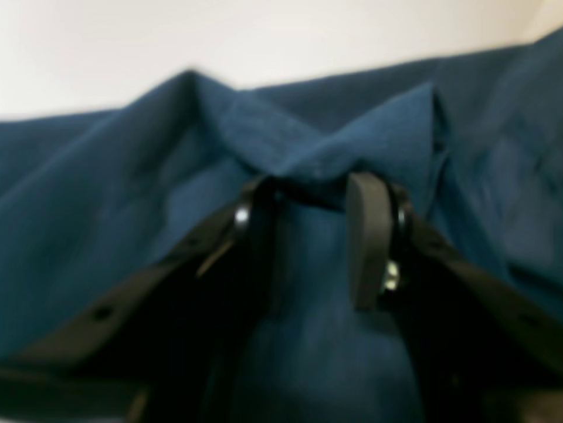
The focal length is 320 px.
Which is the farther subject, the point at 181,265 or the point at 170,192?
the point at 170,192

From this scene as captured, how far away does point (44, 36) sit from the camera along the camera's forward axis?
0.136 meters

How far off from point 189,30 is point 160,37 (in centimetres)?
1.3

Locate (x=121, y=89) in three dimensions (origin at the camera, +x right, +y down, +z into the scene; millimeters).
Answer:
(-65, -50, 138)

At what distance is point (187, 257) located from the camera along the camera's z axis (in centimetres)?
8.1

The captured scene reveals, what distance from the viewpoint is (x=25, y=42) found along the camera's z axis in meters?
0.134

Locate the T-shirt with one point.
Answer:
[110, 194]

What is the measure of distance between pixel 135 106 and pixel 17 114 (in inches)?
1.62

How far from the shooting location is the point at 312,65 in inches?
6.41

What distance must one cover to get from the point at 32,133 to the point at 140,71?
0.046 m

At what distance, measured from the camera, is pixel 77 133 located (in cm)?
12.8

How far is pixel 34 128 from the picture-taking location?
0.419 ft

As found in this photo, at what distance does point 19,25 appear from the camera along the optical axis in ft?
0.443

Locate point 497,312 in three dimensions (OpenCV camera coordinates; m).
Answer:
(0.041, 0.019, 0.056)

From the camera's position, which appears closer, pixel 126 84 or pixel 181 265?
pixel 181 265

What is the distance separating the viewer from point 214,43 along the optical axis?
15.2cm

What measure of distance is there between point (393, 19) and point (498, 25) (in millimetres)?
92

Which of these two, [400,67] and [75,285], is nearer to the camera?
[75,285]
